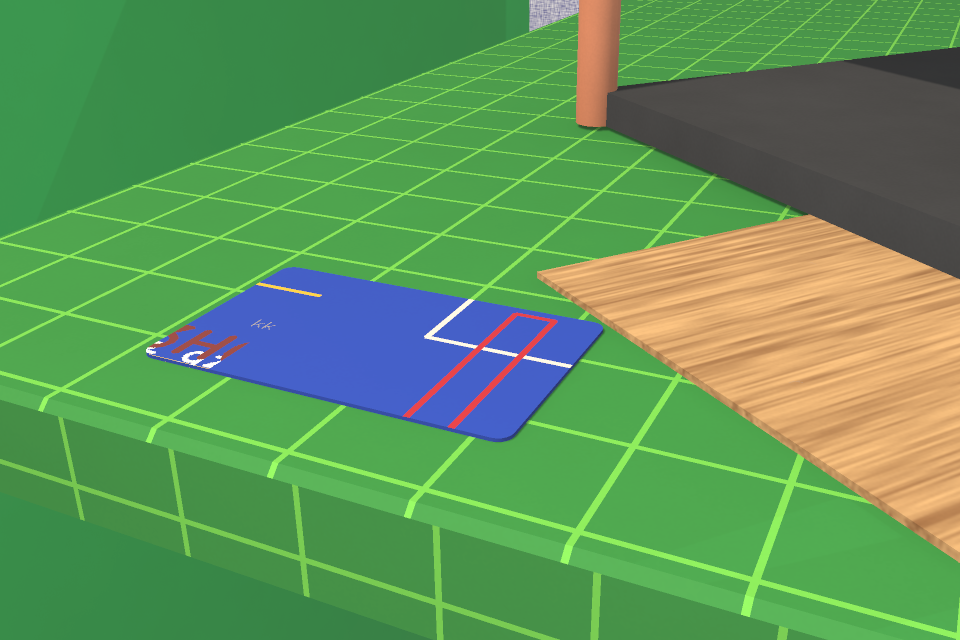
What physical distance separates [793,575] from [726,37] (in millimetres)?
466

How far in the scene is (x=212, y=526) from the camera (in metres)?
0.190

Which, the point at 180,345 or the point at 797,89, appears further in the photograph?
the point at 797,89

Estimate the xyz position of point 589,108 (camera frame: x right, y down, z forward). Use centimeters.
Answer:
(4.1, -7.9, 38.0)

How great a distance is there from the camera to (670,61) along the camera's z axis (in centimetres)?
50.3

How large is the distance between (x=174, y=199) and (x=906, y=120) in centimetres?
23.7

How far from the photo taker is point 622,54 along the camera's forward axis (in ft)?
1.711

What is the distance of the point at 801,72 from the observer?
40.6 centimetres

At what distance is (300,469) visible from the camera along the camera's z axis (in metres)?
0.177

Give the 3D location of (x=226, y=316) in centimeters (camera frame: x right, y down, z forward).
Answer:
(-5.8, -0.1, 23.3)

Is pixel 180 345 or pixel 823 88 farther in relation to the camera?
pixel 823 88

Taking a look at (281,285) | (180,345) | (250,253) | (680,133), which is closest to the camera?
(180,345)

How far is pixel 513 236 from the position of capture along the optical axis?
0.281 m

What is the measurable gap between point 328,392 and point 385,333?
0.092 ft

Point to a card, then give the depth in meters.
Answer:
(387, 350), 0.216 meters

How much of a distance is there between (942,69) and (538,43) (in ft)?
0.713

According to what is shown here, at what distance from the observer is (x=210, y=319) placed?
231 mm

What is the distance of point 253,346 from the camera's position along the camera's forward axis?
0.219 meters
